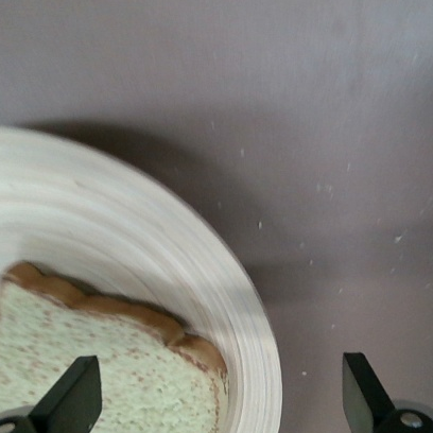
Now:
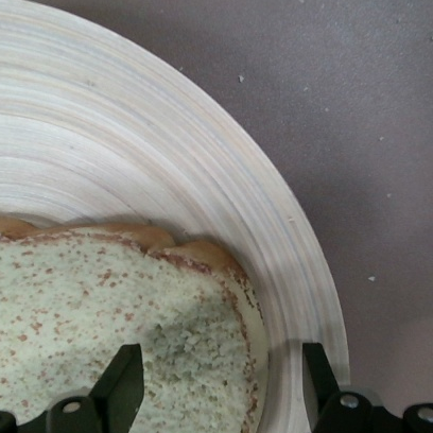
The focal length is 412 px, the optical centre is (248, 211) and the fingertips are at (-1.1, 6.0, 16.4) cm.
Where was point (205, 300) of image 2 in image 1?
[197, 386]
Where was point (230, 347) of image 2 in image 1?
[205, 417]
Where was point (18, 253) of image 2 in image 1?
[71, 317]
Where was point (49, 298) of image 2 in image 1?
[85, 352]
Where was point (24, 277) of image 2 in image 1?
[71, 333]
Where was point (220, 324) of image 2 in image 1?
[203, 402]
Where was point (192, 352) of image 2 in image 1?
[178, 412]
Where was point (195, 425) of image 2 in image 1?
out of view
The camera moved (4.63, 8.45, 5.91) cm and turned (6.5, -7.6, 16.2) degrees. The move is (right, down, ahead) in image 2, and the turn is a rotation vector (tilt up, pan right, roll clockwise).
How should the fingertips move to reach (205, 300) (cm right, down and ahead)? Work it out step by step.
In image 1: (197, 386)
Lens distortion: small
Corrected for the turn = (197, 386) rotated by (-6.5, 7.6, -16.2) degrees = (310, 444)
Shift in y = 444 − 300 = 144 px
Pixels from centre = 444 − 211 = 233 px
Depth = (focal length × move down − pixels from centre × move ahead) ÷ shift = (412 × 8.45 − 233 × 5.91) ÷ 144 = (3481.4 − 1377.03) ÷ 144 = 2104.37 ÷ 144 = 14.6 cm
Right of the camera = (x − centre x) × depth ÷ focal length = (205 − 248) × 14.6 ÷ 412 = -1.5 cm
Down from the camera = (y − centre y) × depth ÷ focal length = (300 − 211) × 14.6 ÷ 412 = 3.2 cm
From the fingertips = (right, down, depth) − fingertips = (-1.5, 3.2, 14.6) − (-1.1, 6.0, 16.4) = (-0.4, -2.8, -1.8) cm
Between the fingers? no
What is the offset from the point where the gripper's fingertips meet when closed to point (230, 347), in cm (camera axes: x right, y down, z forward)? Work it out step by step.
In image 1: (205, 417)
Lens distortion: small
Corrected for the turn = (205, 417) rotated by (-6.5, 7.6, -16.2) degrees = (328, 476)
Shift in y = 476 − 347 = 129 px
Pixels from centre = 476 − 211 = 265 px
Depth = (focal length × move down − pixels from centre × move ahead) ÷ shift = (412 × 8.45 − 265 × 5.91) ÷ 129 = (3481.4 − 1566.15) ÷ 129 = 1915.25 ÷ 129 = 14.8 cm
Right of the camera = (x − centre x) × depth ÷ focal length = (230 − 248) × 14.8 ÷ 412 = -0.6 cm
Down from the camera = (y − centre y) × depth ÷ focal length = (347 − 211) × 14.8 ÷ 412 = 4.9 cm
From the fingertips = (right, down, depth) − fingertips = (-0.6, 4.9, 14.8) − (-1.1, 6.0, 16.4) = (0.5, -1.1, -1.6) cm
Between the fingers? maybe
